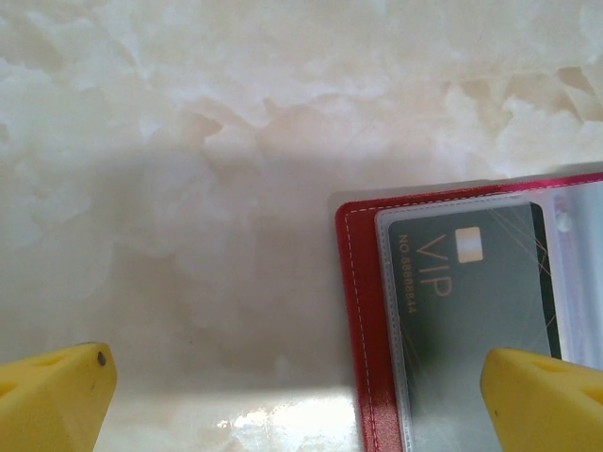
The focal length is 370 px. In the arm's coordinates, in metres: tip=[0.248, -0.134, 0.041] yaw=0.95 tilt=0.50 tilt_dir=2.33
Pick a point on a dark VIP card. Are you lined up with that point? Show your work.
Dark VIP card: at (472, 272)
Going straight down, the gripper lands at: (289, 334)
Offset right in the image ≈ 0.060 m
Offset up in the image ≈ 0.021 m
Image right, in the arm's axes = (cos(yaw), sin(yaw)) = (cos(0.95), sin(0.95)) = (0.582, 0.813)
Image up, in the arm's axes = (-sin(yaw), cos(yaw)) = (-0.813, 0.582)
Move = offset right * image right + offset up * image up = 0.060 * (0.582, 0.813) + 0.021 * (-0.813, 0.582) = (0.018, 0.061) m
New position = tip + move = (0.248, -0.134) + (0.018, 0.061) = (0.266, -0.073) m
Length of the move = sqrt(0.018^2 + 0.061^2) = 0.064 m
Lined up (within 0.02 m)? 0.064 >= 0.02, so no
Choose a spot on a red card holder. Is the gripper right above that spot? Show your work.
Red card holder: at (354, 217)
Going straight down, the gripper lands at: (289, 334)
Offset right in the image ≈ 0.022 m
Offset up in the image ≈ 0.039 m
Image right, in the arm's axes = (cos(yaw), sin(yaw)) = (cos(0.95), sin(0.95)) = (0.582, 0.813)
Image up, in the arm's axes = (-sin(yaw), cos(yaw)) = (-0.813, 0.582)
Move = offset right * image right + offset up * image up = 0.022 * (0.582, 0.813) + 0.039 * (-0.813, 0.582) = (-0.019, 0.041) m
New position = tip + move = (0.248, -0.134) + (-0.019, 0.041) = (0.229, -0.093) m
Length of the move = sqrt((-0.019)^2 + 0.041^2) = 0.045 m
Lined up (within 0.02 m)? 0.045 >= 0.02, so no
